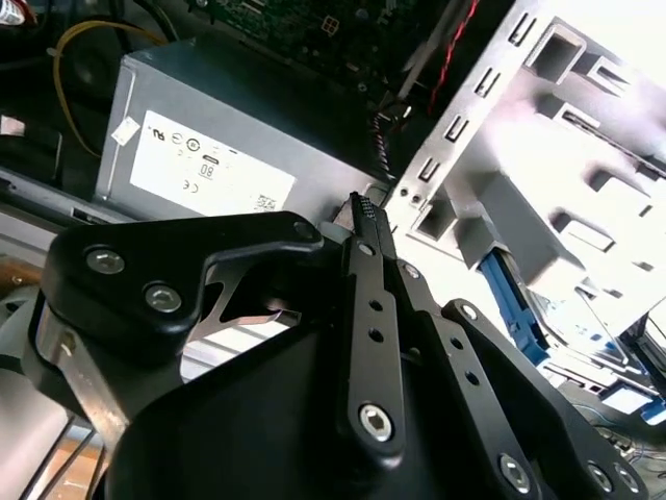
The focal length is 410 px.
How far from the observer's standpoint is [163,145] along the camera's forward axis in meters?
0.20

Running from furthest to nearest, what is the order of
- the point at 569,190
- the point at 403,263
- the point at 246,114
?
the point at 569,190
the point at 246,114
the point at 403,263

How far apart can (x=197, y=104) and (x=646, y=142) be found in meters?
0.36

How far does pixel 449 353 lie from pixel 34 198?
8.74 inches

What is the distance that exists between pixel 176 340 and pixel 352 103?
0.29m

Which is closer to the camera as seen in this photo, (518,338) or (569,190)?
(518,338)

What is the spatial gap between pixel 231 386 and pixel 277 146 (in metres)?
0.15

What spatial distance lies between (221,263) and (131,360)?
2.8cm

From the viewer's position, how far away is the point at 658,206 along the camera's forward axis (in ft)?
1.20

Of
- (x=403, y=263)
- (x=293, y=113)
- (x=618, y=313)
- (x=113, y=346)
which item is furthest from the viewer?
(x=618, y=313)

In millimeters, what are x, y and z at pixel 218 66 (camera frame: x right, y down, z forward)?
(-66, -105, 238)

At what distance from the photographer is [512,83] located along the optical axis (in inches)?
12.68

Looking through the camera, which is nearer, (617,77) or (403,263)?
(403,263)

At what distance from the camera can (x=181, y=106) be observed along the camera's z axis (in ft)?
0.63

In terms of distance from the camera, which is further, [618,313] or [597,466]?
[618,313]

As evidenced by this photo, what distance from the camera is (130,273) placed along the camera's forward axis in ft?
0.25

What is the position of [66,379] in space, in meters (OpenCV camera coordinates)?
(-0.052, 0.026, 0.080)

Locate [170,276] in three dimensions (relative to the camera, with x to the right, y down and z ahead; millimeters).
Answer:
(-31, 5, 78)

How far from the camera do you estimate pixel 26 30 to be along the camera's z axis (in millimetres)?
269

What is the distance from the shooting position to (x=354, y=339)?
8.0 centimetres

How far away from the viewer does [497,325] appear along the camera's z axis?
45.9 cm

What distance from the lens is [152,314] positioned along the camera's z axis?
0.227 ft

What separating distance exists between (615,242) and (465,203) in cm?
14.7
